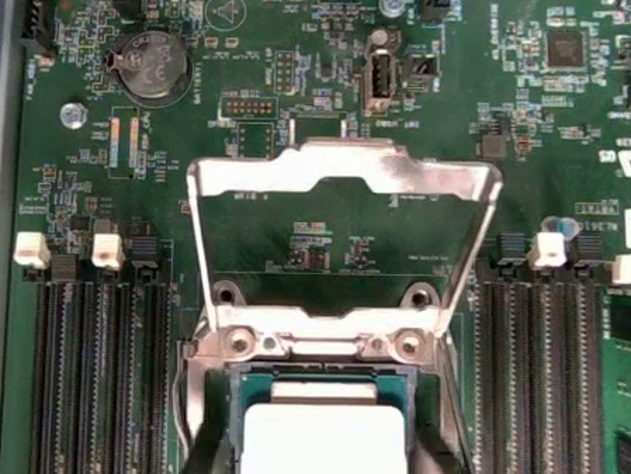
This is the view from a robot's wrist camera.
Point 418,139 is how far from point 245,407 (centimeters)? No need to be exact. ~9 centimetres.
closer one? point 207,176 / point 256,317 Point 207,176.
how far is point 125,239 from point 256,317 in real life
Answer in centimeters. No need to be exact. ~5 centimetres.
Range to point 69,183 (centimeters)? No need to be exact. ~16 centimetres.
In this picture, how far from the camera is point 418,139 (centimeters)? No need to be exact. ~16 centimetres.
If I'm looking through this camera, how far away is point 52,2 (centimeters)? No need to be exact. ~16 centimetres.
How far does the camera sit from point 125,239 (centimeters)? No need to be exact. ~16 centimetres.
